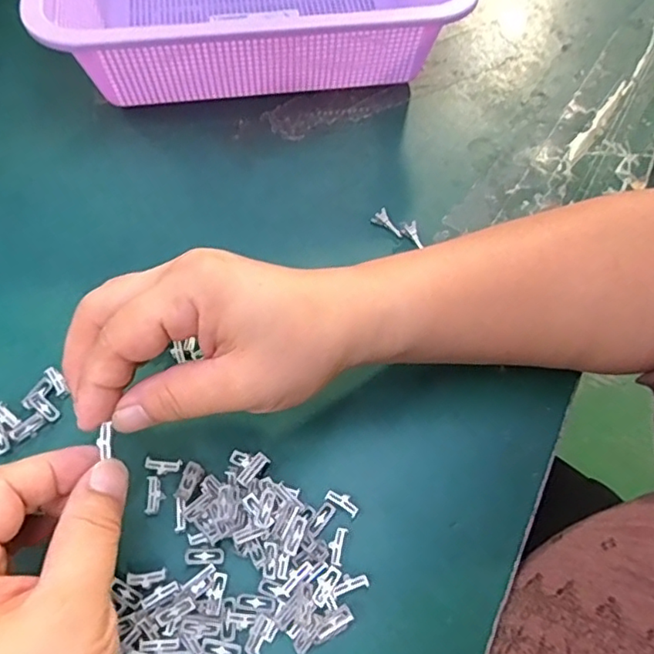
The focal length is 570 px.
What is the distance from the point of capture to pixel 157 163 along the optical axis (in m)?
0.361

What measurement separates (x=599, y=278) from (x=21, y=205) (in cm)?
32.3

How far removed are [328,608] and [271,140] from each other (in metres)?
0.279

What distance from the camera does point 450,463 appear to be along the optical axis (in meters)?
0.281

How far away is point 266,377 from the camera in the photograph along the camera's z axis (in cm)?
21.3

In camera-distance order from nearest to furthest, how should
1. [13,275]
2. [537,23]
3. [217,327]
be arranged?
[217,327], [13,275], [537,23]

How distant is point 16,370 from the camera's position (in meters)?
0.296

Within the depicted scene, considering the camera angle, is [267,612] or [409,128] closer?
[267,612]

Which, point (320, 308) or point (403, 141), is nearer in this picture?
point (320, 308)

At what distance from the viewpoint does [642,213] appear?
0.264m

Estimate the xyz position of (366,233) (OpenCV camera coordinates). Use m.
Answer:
(0.024, -0.057, 0.343)

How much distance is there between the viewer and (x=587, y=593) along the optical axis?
0.217 meters

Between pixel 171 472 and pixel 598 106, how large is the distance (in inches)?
14.46

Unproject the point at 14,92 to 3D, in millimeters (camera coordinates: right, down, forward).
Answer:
(-213, -160, 391)

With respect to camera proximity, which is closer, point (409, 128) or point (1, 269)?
point (1, 269)

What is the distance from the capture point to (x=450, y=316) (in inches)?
9.39

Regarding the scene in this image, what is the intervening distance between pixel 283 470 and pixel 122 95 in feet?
0.851

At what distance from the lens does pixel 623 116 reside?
393 millimetres

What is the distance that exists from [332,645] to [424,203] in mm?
246

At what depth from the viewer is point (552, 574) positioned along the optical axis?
237mm

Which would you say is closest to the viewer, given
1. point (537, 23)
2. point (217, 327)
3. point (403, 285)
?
point (217, 327)

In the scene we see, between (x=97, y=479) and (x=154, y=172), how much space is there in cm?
21.2

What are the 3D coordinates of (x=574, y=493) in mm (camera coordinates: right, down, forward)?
(233, 158, 534)
